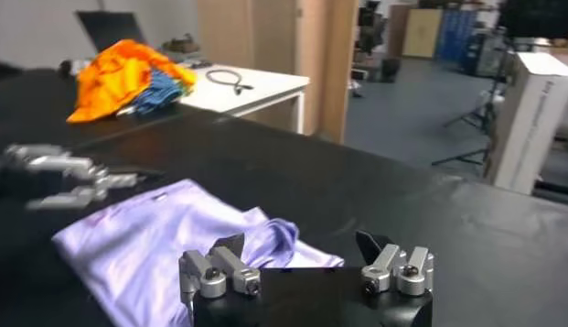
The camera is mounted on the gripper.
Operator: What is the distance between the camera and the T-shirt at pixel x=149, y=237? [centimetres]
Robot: about 35.3 centimetres
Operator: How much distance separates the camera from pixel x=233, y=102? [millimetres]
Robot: about 987 millimetres
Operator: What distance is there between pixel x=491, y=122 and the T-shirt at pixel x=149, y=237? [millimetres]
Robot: about 3334 millimetres
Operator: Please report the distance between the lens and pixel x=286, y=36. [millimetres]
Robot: about 2001 millimetres
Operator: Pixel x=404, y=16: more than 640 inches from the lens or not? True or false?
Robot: false
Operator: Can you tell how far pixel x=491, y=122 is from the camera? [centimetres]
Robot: about 285.8 centimetres
